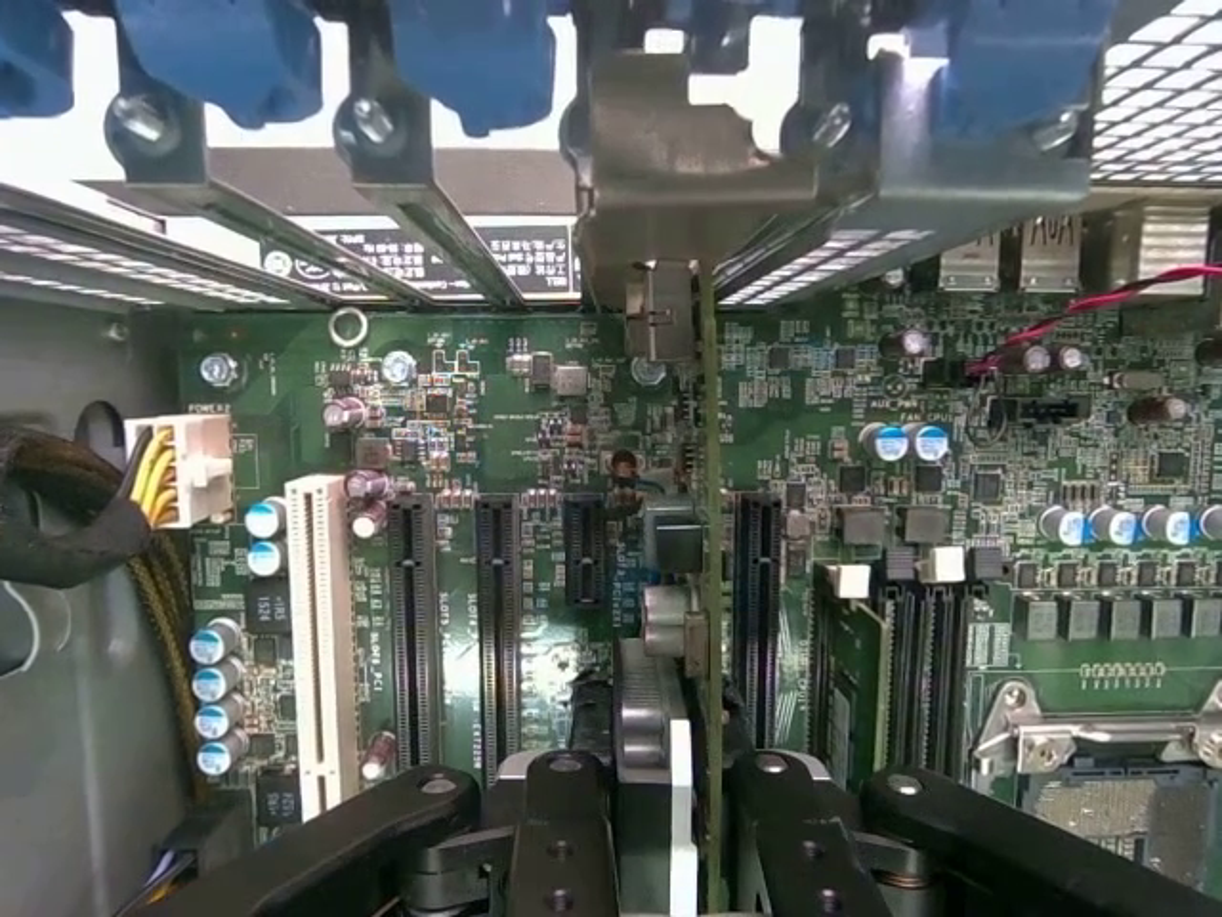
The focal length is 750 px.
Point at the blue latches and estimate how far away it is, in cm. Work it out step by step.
Location: (480, 60)
Edge pixels: (400, 68), (554, 68)
Apparent size = 554 - 400 = 154 px
Physical size ~ 1.2 cm
Distance = focal length * physical size / apparent size = 750 * 1.2 / 154 = 5.8 cm
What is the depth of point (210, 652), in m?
0.173
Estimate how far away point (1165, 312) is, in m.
0.162
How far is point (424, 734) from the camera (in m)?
0.182
